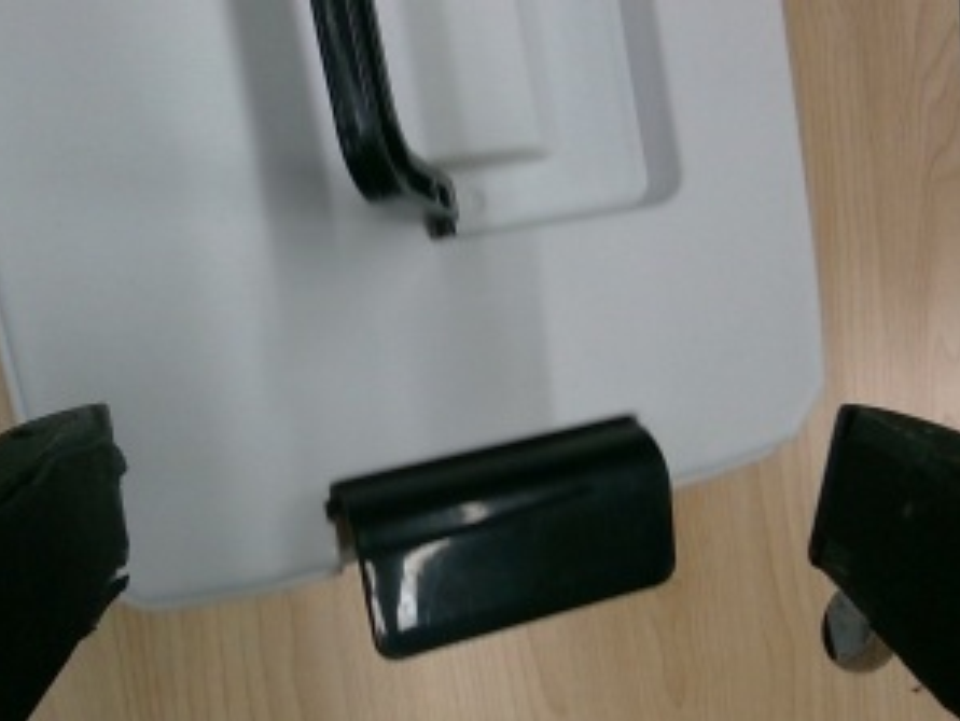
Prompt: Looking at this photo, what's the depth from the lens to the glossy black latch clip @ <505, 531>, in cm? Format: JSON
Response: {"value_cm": 13.9}

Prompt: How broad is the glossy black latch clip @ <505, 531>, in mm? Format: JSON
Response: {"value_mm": 36}

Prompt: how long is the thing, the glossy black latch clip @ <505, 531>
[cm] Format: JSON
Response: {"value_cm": 6.6}

